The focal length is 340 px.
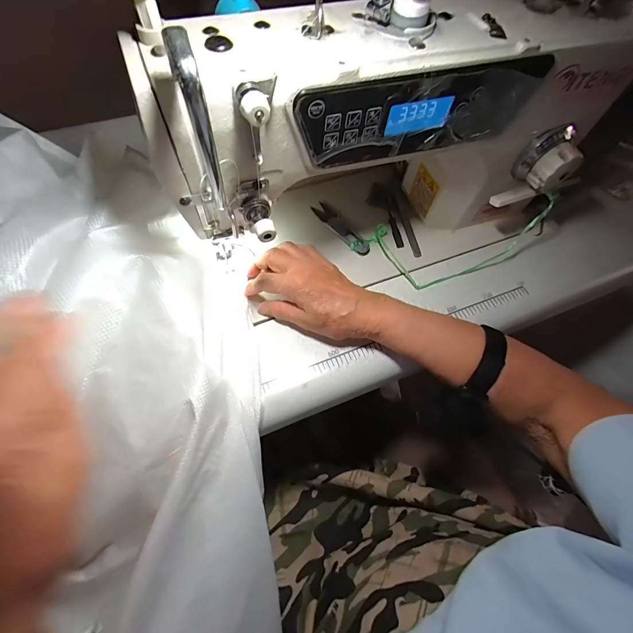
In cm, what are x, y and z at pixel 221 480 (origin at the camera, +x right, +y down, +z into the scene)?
(-8.0, 13.9, 28.4)

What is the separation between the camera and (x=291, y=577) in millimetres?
424

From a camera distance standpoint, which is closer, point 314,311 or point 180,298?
point 180,298

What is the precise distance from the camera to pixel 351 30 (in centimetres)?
23.3

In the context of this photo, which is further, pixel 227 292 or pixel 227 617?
pixel 227 292

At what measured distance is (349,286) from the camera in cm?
34.8

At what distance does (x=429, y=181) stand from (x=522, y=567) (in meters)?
0.376

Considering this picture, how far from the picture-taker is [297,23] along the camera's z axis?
0.229m

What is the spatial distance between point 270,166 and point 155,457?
0.238 meters

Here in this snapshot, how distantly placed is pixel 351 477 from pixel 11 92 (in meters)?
1.778

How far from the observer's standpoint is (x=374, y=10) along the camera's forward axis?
0.231 m

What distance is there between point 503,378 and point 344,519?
11.94 inches

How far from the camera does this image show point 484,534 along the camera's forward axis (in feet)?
1.232

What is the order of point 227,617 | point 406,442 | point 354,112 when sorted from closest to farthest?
point 354,112 → point 227,617 → point 406,442

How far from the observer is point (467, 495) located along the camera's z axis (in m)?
0.435

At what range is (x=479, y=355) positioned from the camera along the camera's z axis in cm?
31.8

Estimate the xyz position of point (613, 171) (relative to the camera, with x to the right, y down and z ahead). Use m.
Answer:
(0.404, -0.198, 0.457)

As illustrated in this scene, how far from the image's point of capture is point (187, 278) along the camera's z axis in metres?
0.301

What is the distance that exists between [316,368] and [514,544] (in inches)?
8.56

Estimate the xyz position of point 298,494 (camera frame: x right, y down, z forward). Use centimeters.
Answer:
(-2.6, 25.9, 48.9)

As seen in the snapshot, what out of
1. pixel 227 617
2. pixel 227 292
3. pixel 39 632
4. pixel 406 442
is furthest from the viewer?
pixel 406 442

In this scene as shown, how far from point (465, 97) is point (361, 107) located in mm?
90

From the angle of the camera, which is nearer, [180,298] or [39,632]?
[39,632]
